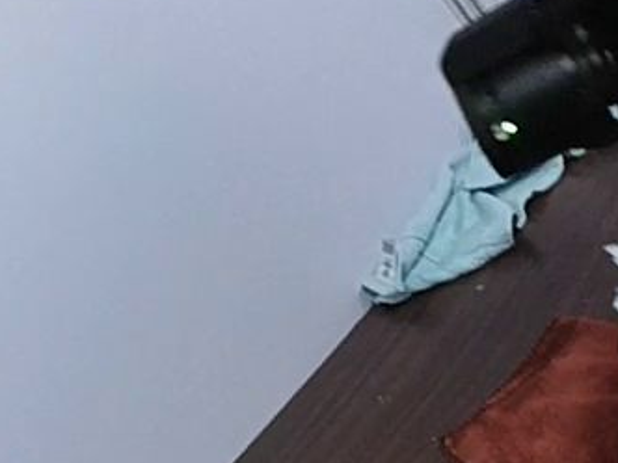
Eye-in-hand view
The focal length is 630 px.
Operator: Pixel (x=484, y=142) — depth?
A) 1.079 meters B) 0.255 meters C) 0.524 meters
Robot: B
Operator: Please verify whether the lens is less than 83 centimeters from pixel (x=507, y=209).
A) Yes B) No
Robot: A
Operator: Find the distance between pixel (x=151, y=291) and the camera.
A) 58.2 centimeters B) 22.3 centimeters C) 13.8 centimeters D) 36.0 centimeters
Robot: A
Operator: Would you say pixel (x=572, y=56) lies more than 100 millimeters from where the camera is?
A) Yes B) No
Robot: A
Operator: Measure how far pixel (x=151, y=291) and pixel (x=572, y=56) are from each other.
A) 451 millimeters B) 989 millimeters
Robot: A
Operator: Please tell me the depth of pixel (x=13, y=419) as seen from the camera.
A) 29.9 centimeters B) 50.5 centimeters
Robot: B
